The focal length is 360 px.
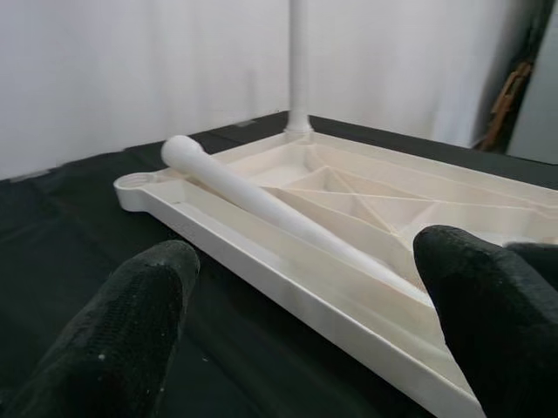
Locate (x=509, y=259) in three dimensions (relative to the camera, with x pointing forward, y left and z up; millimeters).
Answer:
(73, -46, -10)

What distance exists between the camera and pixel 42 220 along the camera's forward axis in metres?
0.465

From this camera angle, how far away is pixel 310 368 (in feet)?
0.858

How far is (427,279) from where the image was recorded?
91 mm

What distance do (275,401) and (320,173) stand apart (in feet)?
1.043

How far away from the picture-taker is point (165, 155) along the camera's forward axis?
0.473 meters

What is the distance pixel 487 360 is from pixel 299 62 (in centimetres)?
58.9

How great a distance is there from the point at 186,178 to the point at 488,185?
37.9 cm

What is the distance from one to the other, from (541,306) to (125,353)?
0.073 metres

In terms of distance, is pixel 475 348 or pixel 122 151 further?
pixel 122 151

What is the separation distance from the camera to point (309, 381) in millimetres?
253

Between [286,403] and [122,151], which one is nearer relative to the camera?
[286,403]

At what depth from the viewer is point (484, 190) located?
16.84 inches

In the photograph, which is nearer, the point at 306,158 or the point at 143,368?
the point at 143,368

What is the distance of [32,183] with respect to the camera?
0.561 m

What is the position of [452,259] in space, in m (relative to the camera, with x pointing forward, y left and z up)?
(0.084, -0.040, -0.012)

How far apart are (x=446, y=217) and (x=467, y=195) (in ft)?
0.208

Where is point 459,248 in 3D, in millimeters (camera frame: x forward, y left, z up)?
(84, -42, -9)

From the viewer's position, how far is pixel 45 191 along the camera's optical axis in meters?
0.543

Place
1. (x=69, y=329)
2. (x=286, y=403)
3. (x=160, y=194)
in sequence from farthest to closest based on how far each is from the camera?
(x=160, y=194)
(x=286, y=403)
(x=69, y=329)

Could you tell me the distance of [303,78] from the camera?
0.606 m

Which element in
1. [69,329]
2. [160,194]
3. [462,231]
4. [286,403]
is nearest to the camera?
[69,329]
